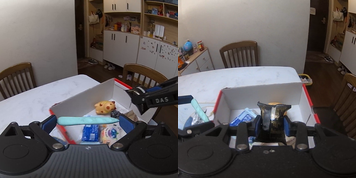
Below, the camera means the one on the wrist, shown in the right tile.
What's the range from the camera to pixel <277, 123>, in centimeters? Roughly 13.2 centimeters from the viewpoint.
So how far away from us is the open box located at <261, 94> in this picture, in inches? About 13.3 inches from the camera.
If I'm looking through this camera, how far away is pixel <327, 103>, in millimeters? Close to 1284 millimeters.
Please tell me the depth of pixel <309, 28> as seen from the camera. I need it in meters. Roughly 2.192 meters from the viewpoint.
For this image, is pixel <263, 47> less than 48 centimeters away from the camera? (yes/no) No.
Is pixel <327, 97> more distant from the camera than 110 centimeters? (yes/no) Yes.
